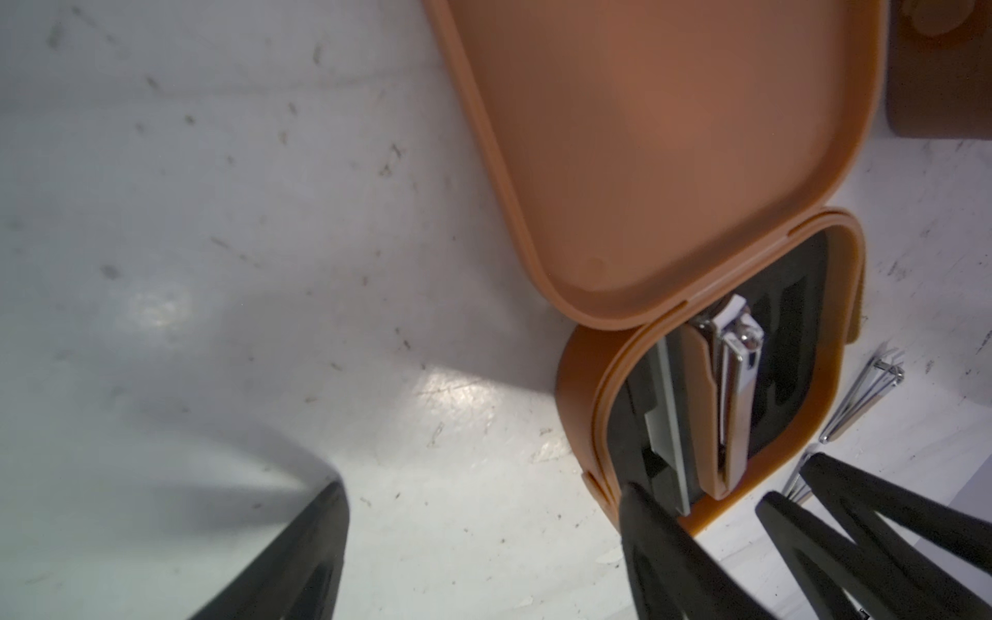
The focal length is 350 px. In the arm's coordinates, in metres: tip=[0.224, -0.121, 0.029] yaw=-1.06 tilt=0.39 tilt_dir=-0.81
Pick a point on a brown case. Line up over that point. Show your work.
Brown case: at (669, 125)
Going straight down, the gripper lands at: (470, 460)
Offset right in the picture ≈ 0.043 m
Offset up in the picture ≈ 0.088 m
Picture right, in the arm's axes = (cos(yaw), sin(yaw)) = (cos(-1.06), sin(-1.06)) = (0.489, -0.872)
Picture up, in the arm's axes = (-sin(yaw), cos(yaw)) = (0.872, 0.489)
Move = offset right × picture right + offset up × picture up = 0.043 × (0.489, -0.872) + 0.088 × (0.872, 0.489) = (0.098, 0.006) m
Goal = tip + move = (0.224, -0.121) + (0.098, 0.006) = (0.322, -0.115) m
Length of the move = √(0.098² + 0.006²) = 0.098 m
Lined up before the move (within 0.02 m)? 0.098 ≥ 0.02, so no
